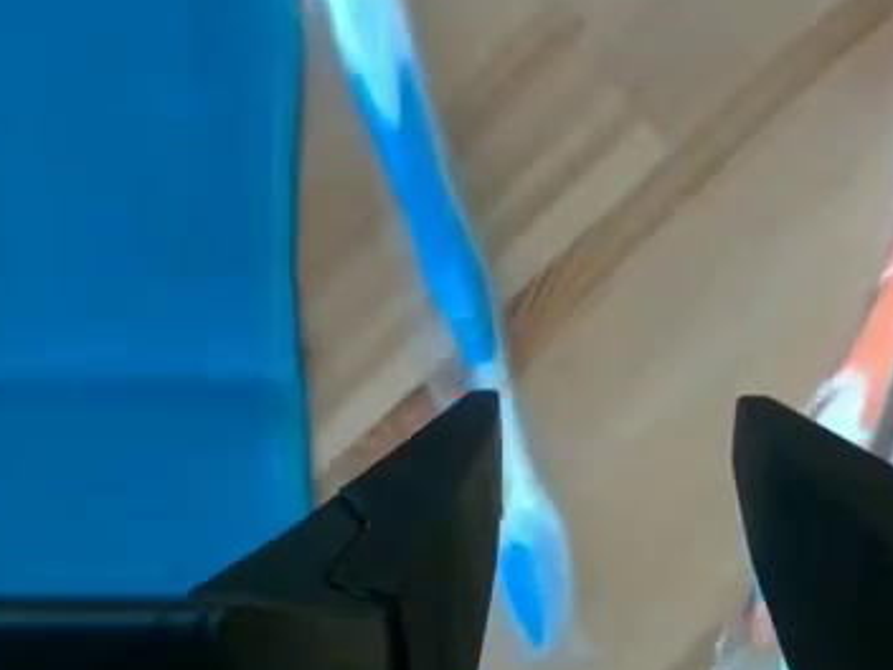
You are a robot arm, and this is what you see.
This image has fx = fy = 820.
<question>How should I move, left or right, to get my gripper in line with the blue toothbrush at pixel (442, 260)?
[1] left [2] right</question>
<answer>[1] left</answer>
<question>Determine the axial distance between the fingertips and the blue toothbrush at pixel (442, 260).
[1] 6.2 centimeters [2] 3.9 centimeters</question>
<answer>[1] 6.2 centimeters</answer>
